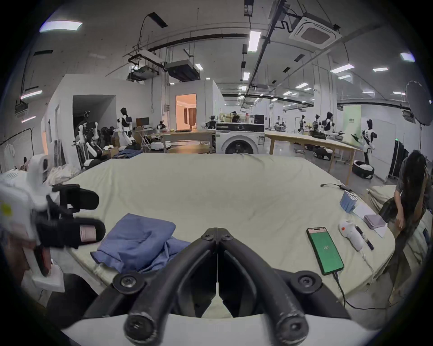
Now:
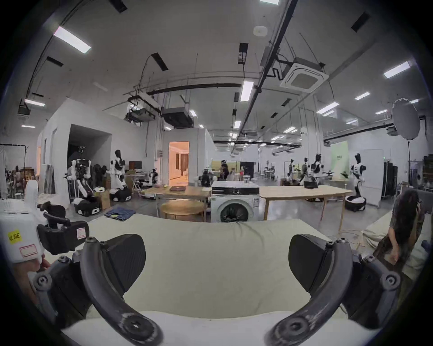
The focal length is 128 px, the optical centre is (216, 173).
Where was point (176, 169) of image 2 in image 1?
[185, 123]
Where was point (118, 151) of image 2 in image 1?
[123, 109]
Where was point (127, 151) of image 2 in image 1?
[133, 110]
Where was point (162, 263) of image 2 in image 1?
[161, 179]
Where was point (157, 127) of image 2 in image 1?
[162, 82]
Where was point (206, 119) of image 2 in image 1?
[214, 73]
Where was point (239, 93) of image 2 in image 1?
[247, 44]
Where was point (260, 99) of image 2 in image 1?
[271, 52]
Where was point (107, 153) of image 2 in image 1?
[113, 114]
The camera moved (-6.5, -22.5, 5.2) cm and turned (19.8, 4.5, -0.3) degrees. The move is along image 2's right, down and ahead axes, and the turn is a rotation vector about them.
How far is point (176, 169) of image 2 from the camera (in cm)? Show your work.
Same point in image 1: (185, 123)
Lens distortion: small
Without the rotation = (185, 123) rotated by (-19.8, -4.5, 0.3) degrees = (177, 169)
Disparity in x = 177 − 176 = 1 px, too small to triangulate
Depth by eye ≈ 672.8 cm
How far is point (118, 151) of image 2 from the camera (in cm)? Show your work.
Same point in image 1: (123, 109)
Lens distortion: too large to triangulate
Depth by eye ≈ 303.8 cm
